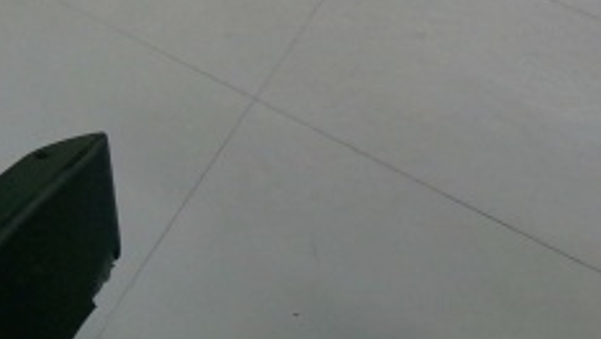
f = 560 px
i need the depth for pixel (217, 178)
A: 13 inches
B: 21 inches
C: 8 inches
D: 36 inches

C: 8 inches

i need the depth for pixel (571, 327)
A: 7 inches
B: 4 inches

A: 7 inches

i need the depth for pixel (540, 42)
A: 14 inches
B: 5 inches
C: 8 inches
D: 24 inches

C: 8 inches

i need the depth for pixel (499, 265)
A: 4 inches
B: 2 inches
C: 7 inches
D: 1 inch

C: 7 inches

i need the depth for pixel (55, 111)
A: 8 inches
B: 16 inches
C: 2 inches
D: 4 inches

A: 8 inches

